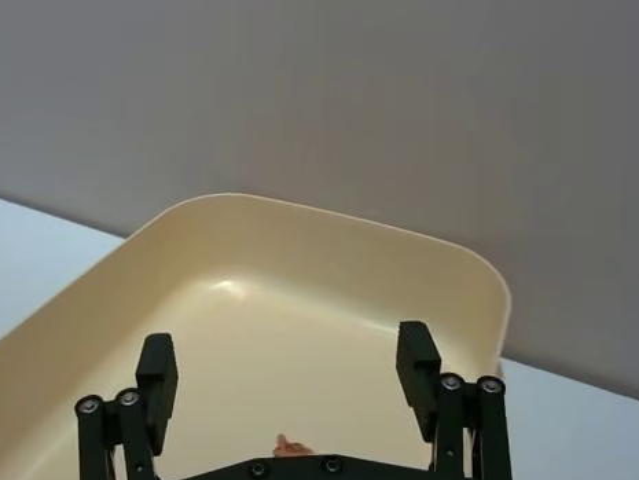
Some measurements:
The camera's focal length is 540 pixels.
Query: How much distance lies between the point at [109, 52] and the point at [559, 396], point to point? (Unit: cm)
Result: 38.0 centimetres
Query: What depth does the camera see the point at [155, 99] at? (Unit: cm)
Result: 38.6 centimetres
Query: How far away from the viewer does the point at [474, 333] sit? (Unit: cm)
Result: 34.9 centimetres
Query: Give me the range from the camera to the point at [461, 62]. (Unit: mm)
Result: 275 millimetres
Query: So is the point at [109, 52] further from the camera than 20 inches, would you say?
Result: nope
